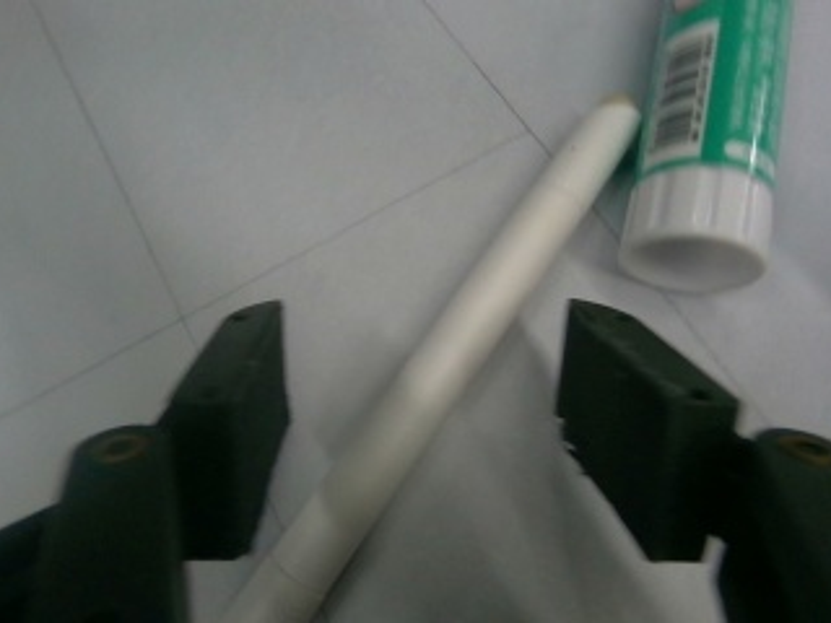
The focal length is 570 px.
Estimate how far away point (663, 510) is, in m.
0.068
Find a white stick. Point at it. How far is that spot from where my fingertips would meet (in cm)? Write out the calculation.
Where the fingertips would meet: at (417, 343), depth ≈ 11.2 cm
White stick: at (279, 598), depth ≈ 10.0 cm
Forward = object depth - fingertip depth = 10.0 - 11.2 = -1.2 cm
Right of the fingertips ≈ -2.5 cm
Down from the fingertips ≈ 4.5 cm
Total distance = √(forward² + right² + down²) = √((-1.2)² + (-2.5)² + 4.5²) = 5.3 cm
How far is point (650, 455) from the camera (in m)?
0.069
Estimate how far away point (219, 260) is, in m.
0.129
